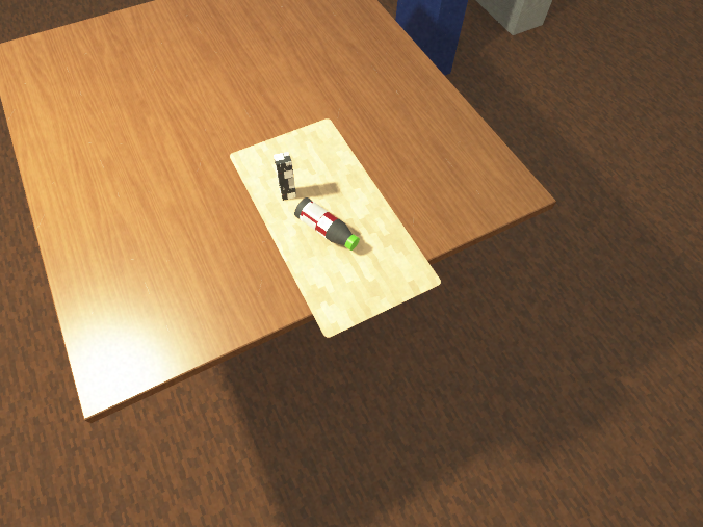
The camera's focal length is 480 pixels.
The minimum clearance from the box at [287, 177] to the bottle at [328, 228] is 4.0 cm.
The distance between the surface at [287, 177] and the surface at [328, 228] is 13.5 cm.
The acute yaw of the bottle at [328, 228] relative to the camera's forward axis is 53°.
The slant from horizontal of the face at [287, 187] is 90°.
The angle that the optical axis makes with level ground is 60°.
